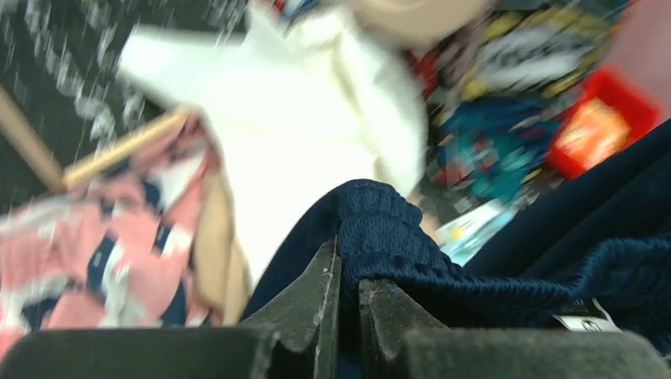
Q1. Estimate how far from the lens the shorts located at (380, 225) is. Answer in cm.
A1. It's about 13.0 centimetres away.

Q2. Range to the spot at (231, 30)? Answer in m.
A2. Somewhere near 0.602 metres.

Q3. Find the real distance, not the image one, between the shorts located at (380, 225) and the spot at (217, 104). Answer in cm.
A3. Looks like 37.5 centimetres.

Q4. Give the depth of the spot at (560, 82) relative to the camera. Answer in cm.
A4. About 44.1 centimetres.

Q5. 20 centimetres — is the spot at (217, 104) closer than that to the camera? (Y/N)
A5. N

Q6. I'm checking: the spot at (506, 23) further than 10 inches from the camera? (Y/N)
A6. Y

